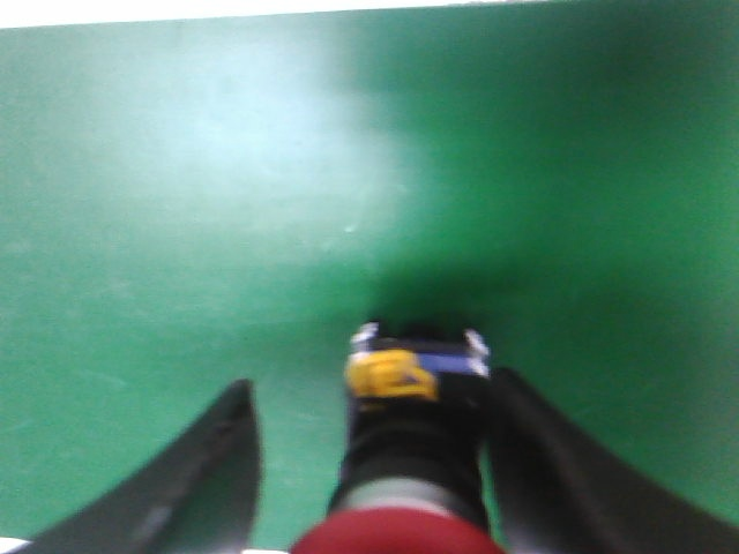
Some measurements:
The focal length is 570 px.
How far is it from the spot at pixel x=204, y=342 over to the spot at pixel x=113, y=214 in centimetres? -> around 4.1 centimeters
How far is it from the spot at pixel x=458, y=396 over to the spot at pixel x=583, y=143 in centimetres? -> around 6.5 centimeters
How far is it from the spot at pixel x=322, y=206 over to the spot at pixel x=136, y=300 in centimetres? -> around 5.8 centimeters
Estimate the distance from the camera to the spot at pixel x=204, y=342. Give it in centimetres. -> around 15.6 centimeters
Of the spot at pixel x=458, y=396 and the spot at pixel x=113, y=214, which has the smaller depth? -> the spot at pixel x=458, y=396
